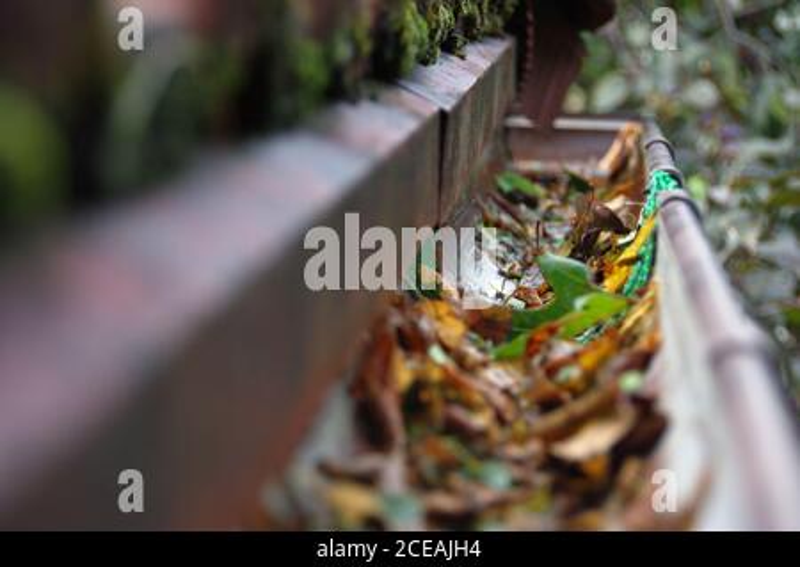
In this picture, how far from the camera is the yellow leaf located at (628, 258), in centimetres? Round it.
About 109 centimetres
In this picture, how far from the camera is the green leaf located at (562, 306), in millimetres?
About 992 millimetres
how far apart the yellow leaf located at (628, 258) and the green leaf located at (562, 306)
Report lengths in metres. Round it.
About 0.11 metres
